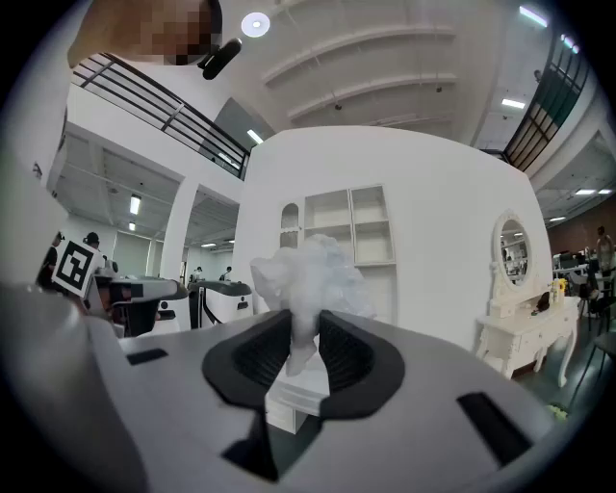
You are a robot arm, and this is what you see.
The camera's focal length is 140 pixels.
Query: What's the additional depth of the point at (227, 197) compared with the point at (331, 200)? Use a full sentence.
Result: Taking the point at (331, 200) as the reference, the point at (227, 197) is farther away by 0.78 metres.
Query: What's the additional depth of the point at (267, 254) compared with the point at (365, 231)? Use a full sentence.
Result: Taking the point at (365, 231) as the reference, the point at (267, 254) is farther away by 0.50 metres.
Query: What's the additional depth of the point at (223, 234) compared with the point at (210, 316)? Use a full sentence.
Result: Taking the point at (210, 316) as the reference, the point at (223, 234) is farther away by 3.35 metres.
